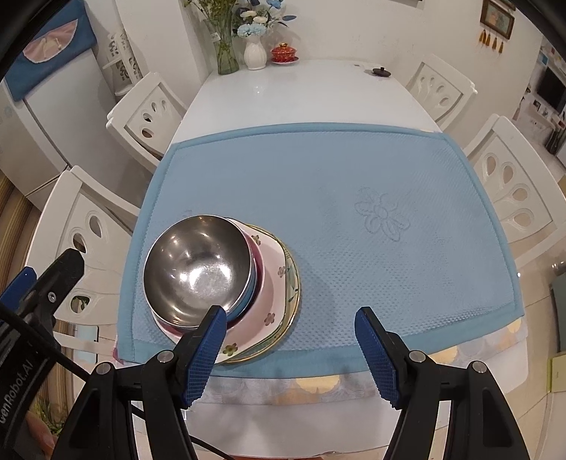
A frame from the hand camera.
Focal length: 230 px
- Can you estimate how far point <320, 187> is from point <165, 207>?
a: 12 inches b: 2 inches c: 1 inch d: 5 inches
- a
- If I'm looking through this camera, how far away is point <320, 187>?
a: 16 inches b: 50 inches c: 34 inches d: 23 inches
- a
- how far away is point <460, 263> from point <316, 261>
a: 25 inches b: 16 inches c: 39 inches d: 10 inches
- d
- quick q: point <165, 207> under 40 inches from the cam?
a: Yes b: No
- a
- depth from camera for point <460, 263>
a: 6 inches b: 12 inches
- b
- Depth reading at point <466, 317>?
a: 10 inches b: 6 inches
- a
